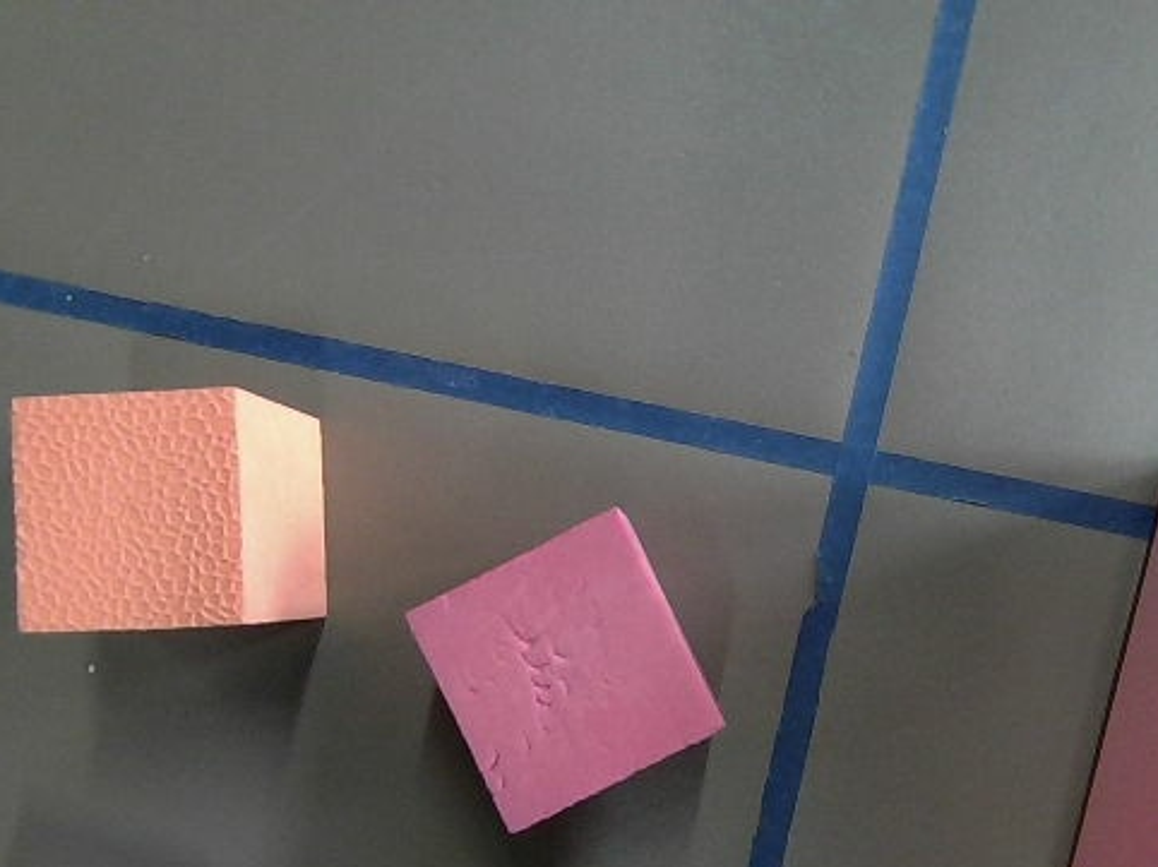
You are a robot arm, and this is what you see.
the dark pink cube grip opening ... 0.060 m
